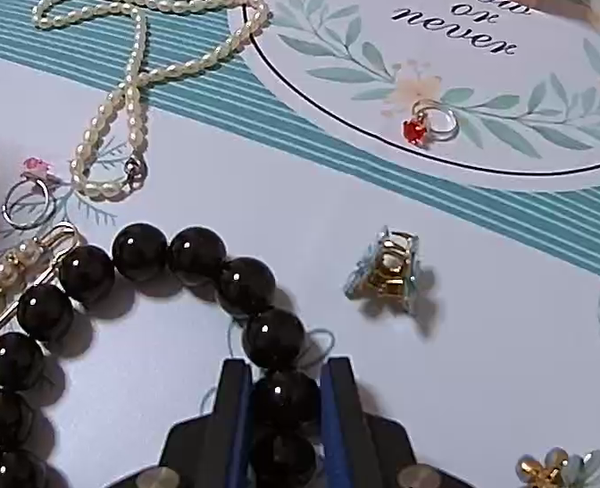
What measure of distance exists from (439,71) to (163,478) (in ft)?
0.556

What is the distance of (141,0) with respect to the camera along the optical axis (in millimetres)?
213

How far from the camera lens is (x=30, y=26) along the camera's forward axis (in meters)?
0.210

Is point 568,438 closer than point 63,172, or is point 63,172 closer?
point 568,438

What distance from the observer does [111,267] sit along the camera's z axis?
0.138 meters

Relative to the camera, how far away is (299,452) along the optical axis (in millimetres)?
113

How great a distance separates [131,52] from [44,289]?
10.9 cm

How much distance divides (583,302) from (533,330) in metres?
0.020

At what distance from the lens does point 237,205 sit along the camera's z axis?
15.8cm

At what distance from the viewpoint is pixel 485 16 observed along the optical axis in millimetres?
215

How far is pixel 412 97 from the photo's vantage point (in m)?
0.184

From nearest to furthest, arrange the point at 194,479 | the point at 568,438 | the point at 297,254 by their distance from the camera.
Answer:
the point at 194,479
the point at 568,438
the point at 297,254

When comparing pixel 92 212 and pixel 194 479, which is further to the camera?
pixel 92 212

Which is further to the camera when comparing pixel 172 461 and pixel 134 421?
pixel 134 421

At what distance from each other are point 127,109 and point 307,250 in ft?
0.269

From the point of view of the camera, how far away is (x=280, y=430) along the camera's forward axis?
0.388ft

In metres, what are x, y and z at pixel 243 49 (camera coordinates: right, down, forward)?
(-0.021, -0.074, 0.197)

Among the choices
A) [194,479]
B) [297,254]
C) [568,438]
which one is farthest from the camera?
[297,254]

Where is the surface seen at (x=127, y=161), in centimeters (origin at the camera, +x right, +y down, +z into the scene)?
(-5.5, -2.6, 16.6)

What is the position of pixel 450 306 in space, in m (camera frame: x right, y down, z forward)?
(0.040, 0.017, 0.142)

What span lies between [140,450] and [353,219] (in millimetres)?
85

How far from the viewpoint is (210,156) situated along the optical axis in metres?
0.168

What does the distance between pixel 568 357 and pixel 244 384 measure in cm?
8.8
